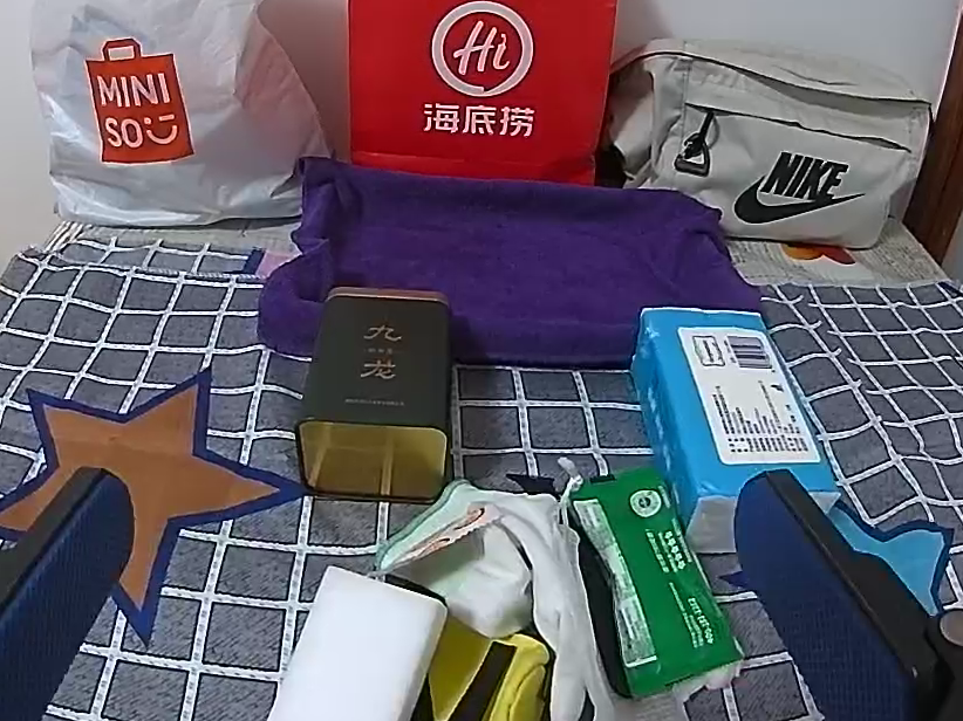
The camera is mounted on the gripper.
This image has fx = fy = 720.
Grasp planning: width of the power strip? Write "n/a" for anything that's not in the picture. n/a
Find a dark tin and give the pixel. Write "n/a" for anything that's not in the picture. (378, 395)
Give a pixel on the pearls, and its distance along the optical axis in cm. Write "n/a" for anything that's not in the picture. n/a
